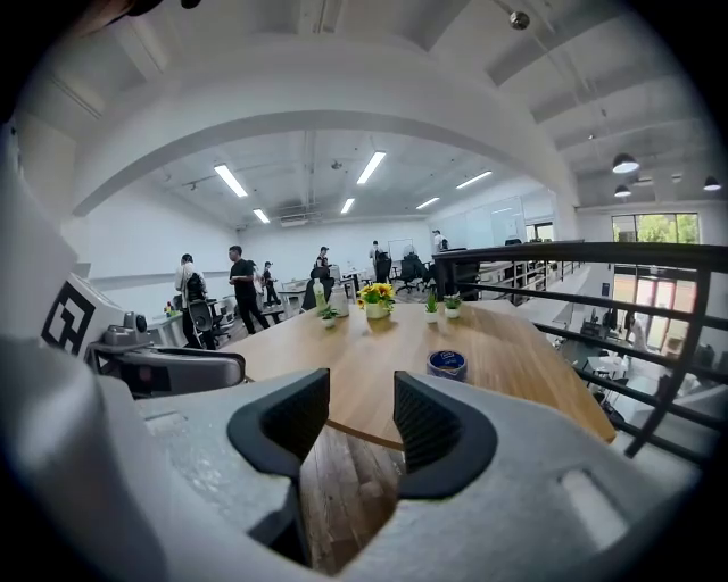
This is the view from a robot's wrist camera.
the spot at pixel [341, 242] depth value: 18.4 ft
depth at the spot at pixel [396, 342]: 1.8 ft
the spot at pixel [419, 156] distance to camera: 11.3 ft
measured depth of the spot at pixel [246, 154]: 7.7 ft
